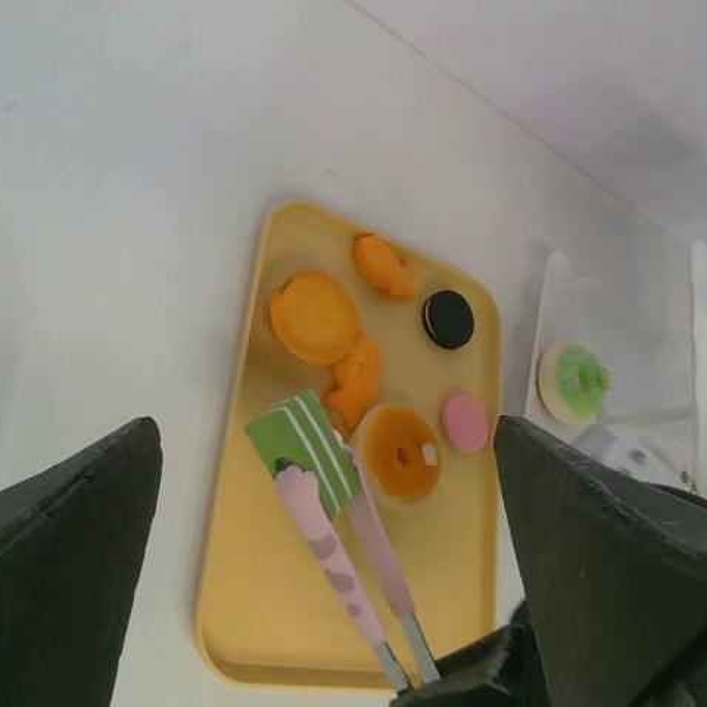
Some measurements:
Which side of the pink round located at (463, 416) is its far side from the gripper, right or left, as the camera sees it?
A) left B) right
B
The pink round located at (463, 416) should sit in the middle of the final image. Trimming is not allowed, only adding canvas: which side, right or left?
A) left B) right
B
